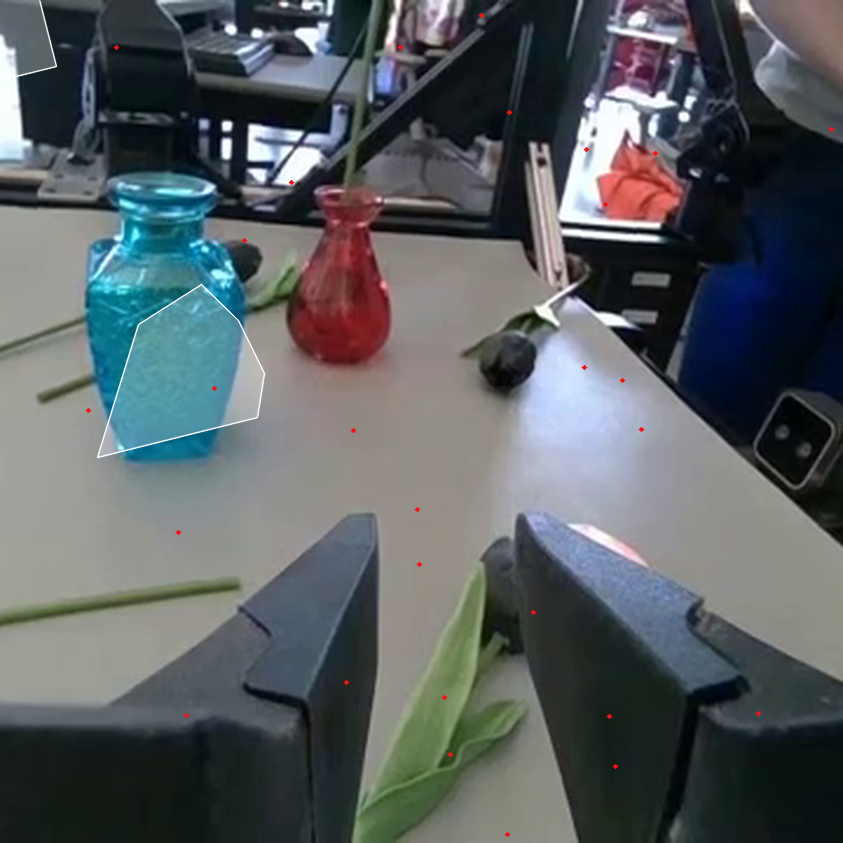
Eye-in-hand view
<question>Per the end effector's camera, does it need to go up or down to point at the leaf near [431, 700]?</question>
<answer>down</answer>
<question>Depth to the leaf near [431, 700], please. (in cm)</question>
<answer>24.6</answer>
